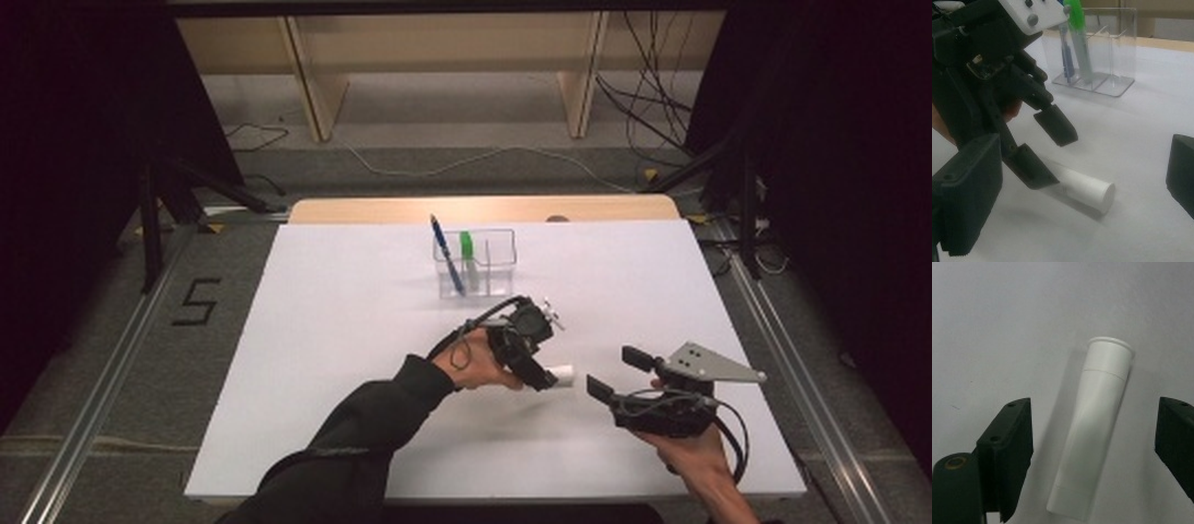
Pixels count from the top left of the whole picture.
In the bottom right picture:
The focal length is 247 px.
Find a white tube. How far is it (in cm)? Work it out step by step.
Pixel: (1092, 432)
Edges: (1066, 515), (1115, 338)
Size in the image = √((1115 − 1066)² + (515 − 338)²) = 184 px
Actual size ≈ 8.8 cm
Distance from the camera = focal length × actual size ÷ size in the image = 247 × 8.8 ÷ 184 = 11.8 cm
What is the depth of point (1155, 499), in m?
0.135
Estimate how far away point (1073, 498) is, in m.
0.112
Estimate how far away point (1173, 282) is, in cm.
16.6
